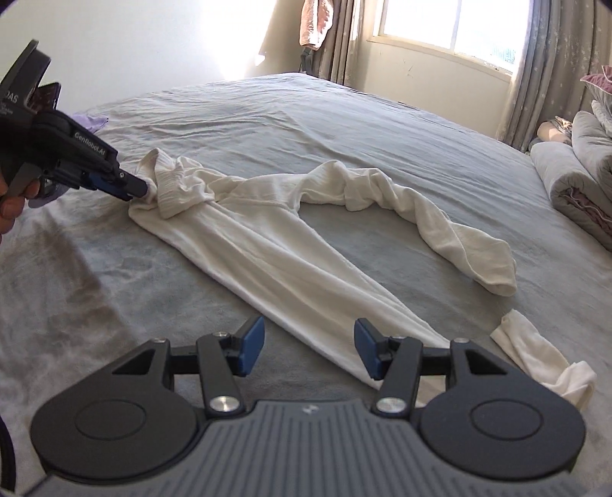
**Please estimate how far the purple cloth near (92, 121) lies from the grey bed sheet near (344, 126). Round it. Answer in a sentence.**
The Euclidean distance from the purple cloth near (92, 121) to the grey bed sheet near (344, 126) measures 65 cm.

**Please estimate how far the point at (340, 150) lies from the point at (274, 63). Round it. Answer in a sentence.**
The Euclidean distance from the point at (340, 150) to the point at (274, 63) measures 219 cm.

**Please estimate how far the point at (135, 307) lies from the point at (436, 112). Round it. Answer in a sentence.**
The Euclidean distance from the point at (135, 307) to the point at (436, 112) measures 252 cm.

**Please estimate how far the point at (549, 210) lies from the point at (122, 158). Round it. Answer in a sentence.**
The Euclidean distance from the point at (549, 210) to the point at (122, 158) measures 85 cm.

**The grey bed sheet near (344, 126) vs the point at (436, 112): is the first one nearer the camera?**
Yes.

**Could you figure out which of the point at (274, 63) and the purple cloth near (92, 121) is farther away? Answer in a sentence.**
When the point at (274, 63) and the purple cloth near (92, 121) are compared by camera distance, the farther is the point at (274, 63).

